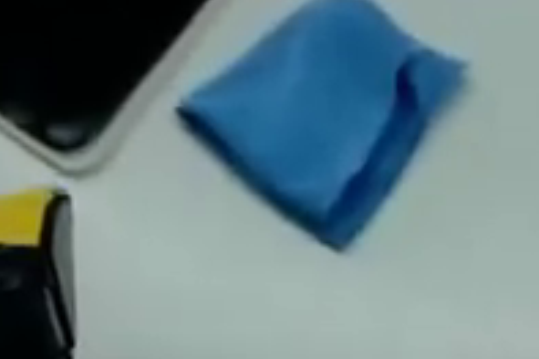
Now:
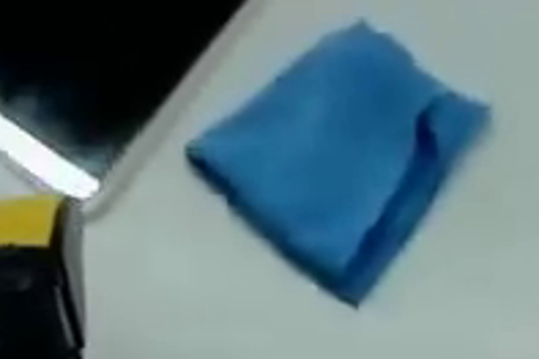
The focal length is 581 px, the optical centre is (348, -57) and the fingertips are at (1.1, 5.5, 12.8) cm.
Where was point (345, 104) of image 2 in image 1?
[328, 61]
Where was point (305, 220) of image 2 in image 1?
[290, 169]
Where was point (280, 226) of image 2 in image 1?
[266, 175]
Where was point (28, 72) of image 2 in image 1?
[23, 43]
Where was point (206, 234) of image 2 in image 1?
[195, 185]
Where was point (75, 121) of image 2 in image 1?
[69, 86]
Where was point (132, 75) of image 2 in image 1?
[123, 42]
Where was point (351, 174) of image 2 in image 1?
[334, 124]
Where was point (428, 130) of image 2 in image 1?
[407, 83]
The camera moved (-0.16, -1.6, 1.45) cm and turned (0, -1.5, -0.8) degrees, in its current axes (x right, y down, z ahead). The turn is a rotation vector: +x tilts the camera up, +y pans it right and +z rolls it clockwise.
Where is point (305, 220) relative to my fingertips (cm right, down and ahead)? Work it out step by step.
In image 1: (290, 169)
Lens distortion: too large to triangulate
Depth ≈ 20.0 cm
Right of the camera ≈ -1.6 cm
Down from the camera ≈ 10.4 cm
Offset = (right, down, depth) − fingertips = (-1.6, 10.4, 20.0) − (1.1, 5.5, 12.8) = (-2.7, 4.9, 7.2) cm
Between the fingers? no
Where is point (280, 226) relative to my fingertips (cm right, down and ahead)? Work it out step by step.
In image 1: (266, 175)
Lens distortion: too large to triangulate
Depth ≈ 20.0 cm
Right of the camera ≈ -2.6 cm
Down from the camera ≈ 10.7 cm
Offset = (right, down, depth) − fingertips = (-2.6, 10.7, 20.0) − (1.1, 5.5, 12.8) = (-3.7, 5.2, 7.2) cm
Between the fingers? no
